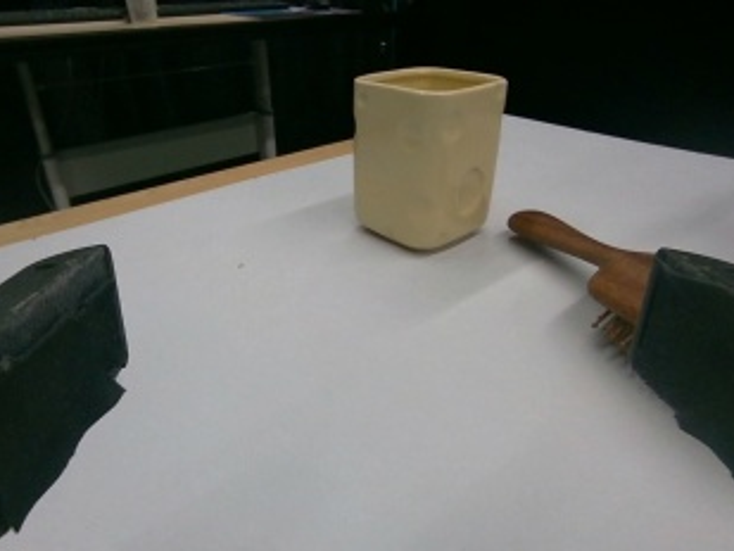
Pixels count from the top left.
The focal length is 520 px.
Prompt: Which is nearer to bumping into the bottom border of the picture: the handle or the cup?
1: the handle 2: the cup
Response: 1

Prompt: If the image were mistakenly rotated a full 360 degrees, which side of centre would the handle land on, right or left?
1: left 2: right
Response: 2

Prompt: Pushing it away from the image centre, which direction does the handle go: right or left?
1: left 2: right
Response: 2

